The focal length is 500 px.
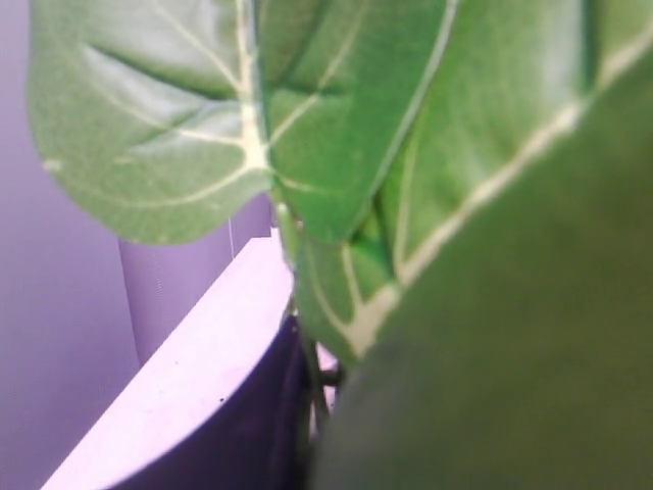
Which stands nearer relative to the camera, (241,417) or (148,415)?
(241,417)

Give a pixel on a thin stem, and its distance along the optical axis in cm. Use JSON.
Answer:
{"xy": [313, 381], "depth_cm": 8.8}

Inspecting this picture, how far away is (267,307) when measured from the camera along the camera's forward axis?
562 mm

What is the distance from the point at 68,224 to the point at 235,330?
1.637 ft

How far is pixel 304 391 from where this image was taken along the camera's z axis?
0.274ft

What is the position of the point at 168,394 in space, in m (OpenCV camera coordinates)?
(-0.132, 0.145, 0.427)

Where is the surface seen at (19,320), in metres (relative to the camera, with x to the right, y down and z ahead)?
(-0.453, 0.145, 0.754)

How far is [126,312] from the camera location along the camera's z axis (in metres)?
1.042

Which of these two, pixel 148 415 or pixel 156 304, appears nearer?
pixel 148 415

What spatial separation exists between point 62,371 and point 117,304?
0.183 meters

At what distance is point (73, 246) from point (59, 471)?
594 millimetres

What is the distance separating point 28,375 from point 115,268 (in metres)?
0.272

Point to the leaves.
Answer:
[409,152]

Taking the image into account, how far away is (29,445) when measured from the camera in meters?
0.775

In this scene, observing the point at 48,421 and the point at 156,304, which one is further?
the point at 156,304

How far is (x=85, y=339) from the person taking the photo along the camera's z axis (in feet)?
2.992

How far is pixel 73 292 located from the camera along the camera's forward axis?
0.878m

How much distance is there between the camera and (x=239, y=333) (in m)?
0.513

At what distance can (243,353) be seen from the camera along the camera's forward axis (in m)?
0.476
